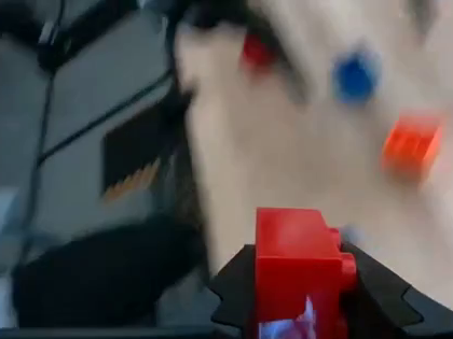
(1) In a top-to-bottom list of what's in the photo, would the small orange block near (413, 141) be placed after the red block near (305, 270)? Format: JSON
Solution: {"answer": "no"}
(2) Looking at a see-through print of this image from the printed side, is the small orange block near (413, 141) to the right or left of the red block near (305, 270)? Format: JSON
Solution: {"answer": "right"}
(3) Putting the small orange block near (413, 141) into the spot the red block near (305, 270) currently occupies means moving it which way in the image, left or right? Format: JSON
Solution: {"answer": "left"}
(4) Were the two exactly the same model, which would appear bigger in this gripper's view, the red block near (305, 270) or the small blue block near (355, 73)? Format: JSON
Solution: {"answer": "the red block"}
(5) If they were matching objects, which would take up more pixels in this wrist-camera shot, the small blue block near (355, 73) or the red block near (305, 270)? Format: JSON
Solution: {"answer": "the red block"}
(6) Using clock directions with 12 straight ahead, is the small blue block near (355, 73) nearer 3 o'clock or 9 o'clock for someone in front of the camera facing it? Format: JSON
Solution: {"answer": "9 o'clock"}
